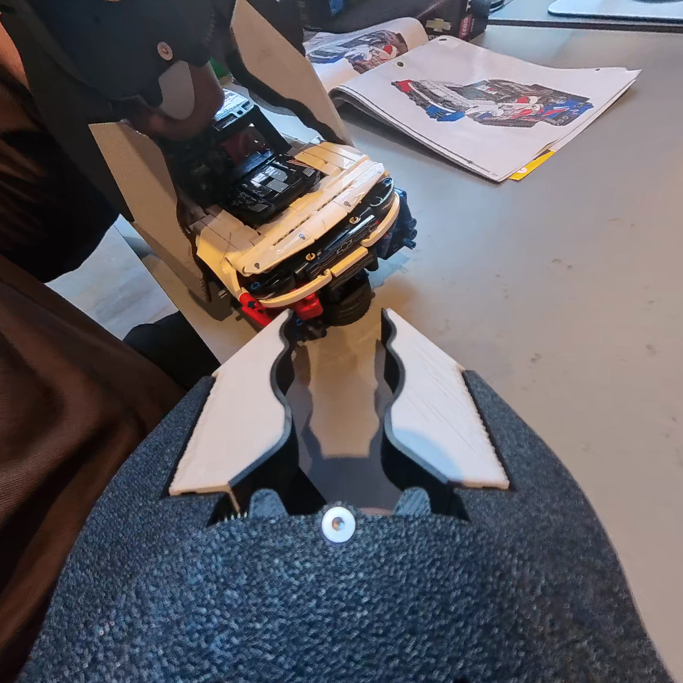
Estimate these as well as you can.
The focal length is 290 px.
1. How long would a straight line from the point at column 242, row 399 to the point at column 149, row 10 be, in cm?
16.7 cm
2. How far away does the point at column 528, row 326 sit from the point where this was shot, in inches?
6.8 in
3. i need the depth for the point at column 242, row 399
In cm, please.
8.3 cm
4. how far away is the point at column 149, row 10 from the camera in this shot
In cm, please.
12.0 cm
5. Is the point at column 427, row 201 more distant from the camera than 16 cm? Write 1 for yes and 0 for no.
1
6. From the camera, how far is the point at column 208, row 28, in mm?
133 mm
